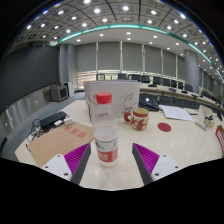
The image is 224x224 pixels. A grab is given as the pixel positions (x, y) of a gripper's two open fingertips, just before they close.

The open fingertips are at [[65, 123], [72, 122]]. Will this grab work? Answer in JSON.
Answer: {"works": false, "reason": "finger_hits_object"}

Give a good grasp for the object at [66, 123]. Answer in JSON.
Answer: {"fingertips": [[63, 123], [74, 122]]}

